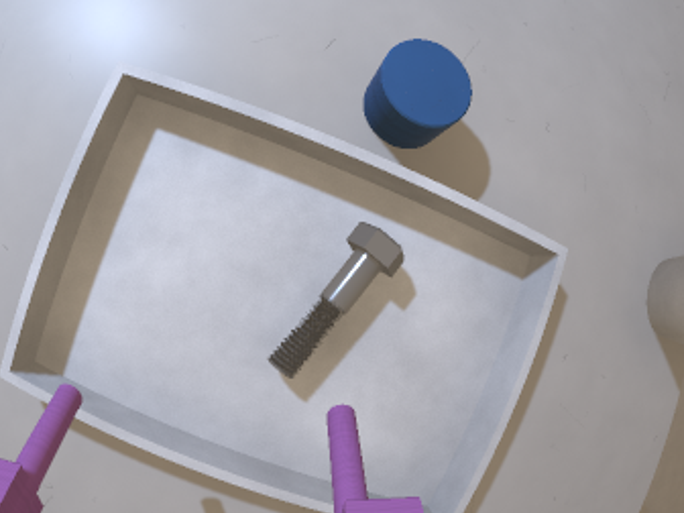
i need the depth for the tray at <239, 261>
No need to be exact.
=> 8 inches
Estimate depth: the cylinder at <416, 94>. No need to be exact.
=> 8 inches
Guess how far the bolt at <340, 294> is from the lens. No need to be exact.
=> 8 inches
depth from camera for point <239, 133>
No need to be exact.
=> 8 inches
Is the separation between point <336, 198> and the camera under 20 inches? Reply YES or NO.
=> YES
